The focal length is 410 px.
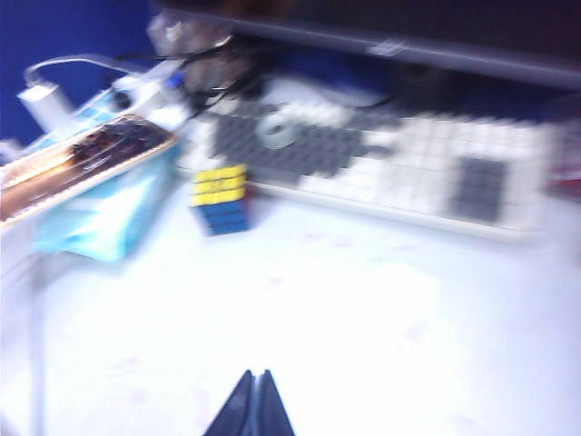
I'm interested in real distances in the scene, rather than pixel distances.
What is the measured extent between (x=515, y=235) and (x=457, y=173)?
3.46 inches

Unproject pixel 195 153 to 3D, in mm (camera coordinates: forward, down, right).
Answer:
(573, -88, -139)

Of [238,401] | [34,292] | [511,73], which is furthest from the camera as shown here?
[34,292]

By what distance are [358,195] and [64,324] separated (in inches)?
14.16

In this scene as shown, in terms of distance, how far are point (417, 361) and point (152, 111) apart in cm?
55.1

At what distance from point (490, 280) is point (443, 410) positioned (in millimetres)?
137

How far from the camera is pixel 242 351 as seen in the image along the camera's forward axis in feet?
1.335

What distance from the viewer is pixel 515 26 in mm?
321

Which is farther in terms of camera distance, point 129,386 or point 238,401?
point 129,386

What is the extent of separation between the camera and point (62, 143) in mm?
560

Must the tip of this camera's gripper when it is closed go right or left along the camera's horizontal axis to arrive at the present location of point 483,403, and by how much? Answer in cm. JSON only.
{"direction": "right", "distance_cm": 16.3}

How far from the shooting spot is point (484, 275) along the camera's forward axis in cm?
41.4

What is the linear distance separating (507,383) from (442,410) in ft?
0.193

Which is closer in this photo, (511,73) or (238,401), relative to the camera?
(238,401)

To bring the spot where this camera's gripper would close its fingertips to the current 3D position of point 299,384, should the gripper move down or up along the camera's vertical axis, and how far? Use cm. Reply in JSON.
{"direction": "down", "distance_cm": 11.6}

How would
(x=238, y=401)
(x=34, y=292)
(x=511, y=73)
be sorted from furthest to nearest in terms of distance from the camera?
(x=34, y=292)
(x=511, y=73)
(x=238, y=401)

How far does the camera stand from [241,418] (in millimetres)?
79

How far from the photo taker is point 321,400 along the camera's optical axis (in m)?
0.365

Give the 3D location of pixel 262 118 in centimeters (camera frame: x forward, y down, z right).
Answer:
(57.4, -13.6, -4.6)

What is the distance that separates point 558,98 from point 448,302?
0.811 ft

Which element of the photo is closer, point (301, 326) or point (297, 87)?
point (301, 326)

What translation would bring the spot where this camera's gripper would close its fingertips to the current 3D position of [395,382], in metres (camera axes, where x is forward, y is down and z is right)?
(0.267, 0.108, 0.096)

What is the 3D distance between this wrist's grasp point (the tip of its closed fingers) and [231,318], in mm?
349

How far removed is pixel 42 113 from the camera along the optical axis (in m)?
0.595

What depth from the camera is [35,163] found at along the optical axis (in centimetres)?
54.1

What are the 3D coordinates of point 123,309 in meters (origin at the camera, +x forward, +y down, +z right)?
(0.464, 0.104, -0.193)

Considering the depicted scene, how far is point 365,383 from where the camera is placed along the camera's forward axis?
0.367 metres
